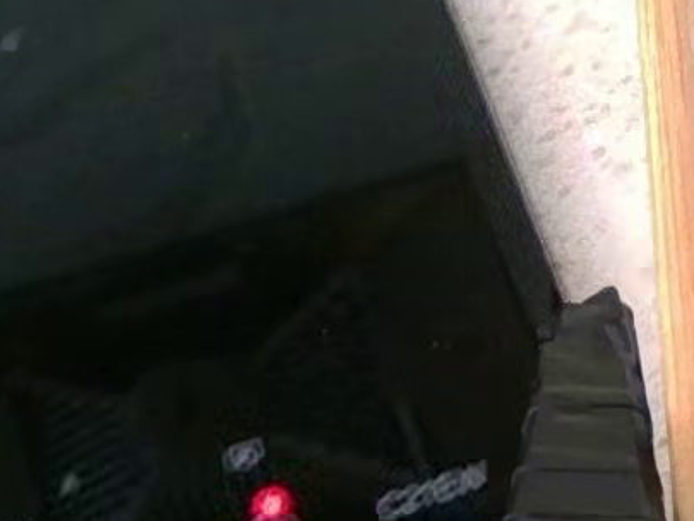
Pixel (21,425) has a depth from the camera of 23.2 centimetres.
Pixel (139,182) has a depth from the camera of 25.0 centimetres.
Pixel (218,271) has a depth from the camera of 23.9 centimetres.
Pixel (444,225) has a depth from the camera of 23.6 centimetres.
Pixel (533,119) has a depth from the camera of 24.6 centimetres.
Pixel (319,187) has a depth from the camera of 24.3 centimetres.
